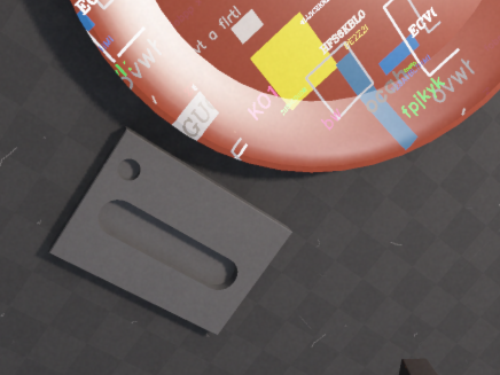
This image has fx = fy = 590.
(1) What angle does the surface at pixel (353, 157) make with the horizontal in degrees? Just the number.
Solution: 37
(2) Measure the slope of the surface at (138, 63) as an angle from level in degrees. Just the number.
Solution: 29
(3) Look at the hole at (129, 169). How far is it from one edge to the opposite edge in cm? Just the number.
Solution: 1
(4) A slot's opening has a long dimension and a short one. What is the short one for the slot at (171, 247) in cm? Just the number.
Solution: 2
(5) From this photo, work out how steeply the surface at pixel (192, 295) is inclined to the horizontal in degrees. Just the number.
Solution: 0
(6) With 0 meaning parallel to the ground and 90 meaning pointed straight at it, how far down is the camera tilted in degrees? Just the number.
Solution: 67
